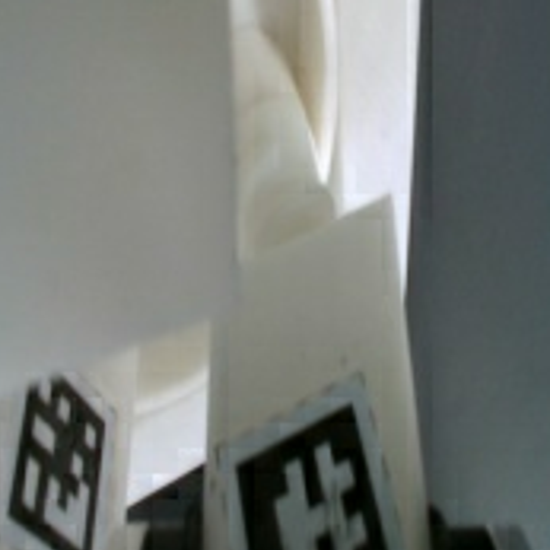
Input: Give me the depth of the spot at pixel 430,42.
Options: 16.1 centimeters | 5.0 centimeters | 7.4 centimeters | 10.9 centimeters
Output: 16.1 centimeters
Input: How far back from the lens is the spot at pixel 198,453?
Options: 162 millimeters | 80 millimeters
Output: 162 millimeters
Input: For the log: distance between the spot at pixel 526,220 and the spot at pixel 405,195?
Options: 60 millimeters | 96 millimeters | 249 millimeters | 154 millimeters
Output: 96 millimeters
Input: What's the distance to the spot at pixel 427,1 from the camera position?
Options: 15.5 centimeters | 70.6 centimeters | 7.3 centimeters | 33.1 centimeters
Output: 15.5 centimeters
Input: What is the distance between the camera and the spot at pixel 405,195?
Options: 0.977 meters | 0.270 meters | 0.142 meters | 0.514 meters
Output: 0.142 meters
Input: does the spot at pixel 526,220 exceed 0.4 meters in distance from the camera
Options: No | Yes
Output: No
